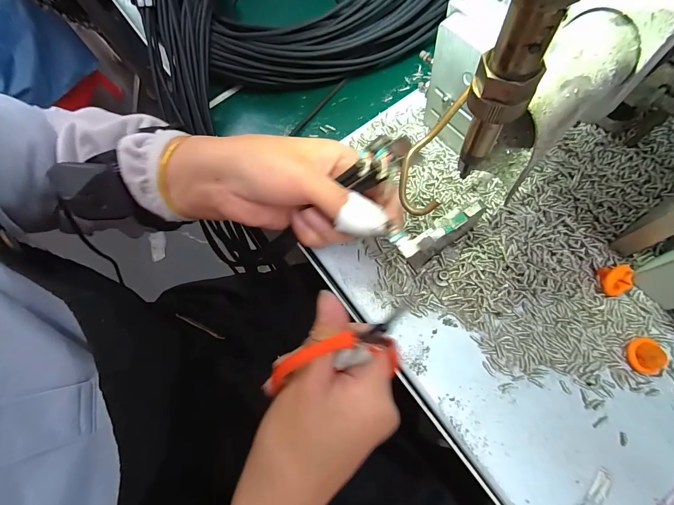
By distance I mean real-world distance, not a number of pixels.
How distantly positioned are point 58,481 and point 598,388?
297 millimetres

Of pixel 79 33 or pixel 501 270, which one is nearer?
pixel 501 270

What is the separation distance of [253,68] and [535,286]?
0.935 ft

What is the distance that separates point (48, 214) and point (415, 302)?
28.7 cm

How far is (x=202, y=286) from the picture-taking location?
1.465 feet

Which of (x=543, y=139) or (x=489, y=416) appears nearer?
(x=543, y=139)

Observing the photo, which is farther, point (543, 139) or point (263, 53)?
point (263, 53)

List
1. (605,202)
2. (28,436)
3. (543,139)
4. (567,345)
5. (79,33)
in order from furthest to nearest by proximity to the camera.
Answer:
1. (79,33)
2. (605,202)
3. (567,345)
4. (28,436)
5. (543,139)

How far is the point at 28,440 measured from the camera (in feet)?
0.532

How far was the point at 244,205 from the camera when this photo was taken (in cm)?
20.1

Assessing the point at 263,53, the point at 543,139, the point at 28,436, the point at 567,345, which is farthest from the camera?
the point at 263,53

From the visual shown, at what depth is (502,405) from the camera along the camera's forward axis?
7.67 inches

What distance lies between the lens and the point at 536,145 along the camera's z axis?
0.432 ft

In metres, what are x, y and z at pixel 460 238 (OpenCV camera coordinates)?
(0.084, -0.009, 0.223)

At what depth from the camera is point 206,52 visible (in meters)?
0.289

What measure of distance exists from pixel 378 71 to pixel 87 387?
335mm

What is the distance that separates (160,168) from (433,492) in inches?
17.52

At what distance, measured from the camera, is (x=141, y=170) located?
0.690 feet

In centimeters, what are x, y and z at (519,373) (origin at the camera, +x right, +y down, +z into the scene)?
(11.1, 7.4, 19.9)

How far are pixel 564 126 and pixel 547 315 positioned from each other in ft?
0.418

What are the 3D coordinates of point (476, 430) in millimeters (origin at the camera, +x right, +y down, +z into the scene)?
(82, 104, 191)

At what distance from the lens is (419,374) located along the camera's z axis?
205mm

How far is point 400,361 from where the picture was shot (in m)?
0.209
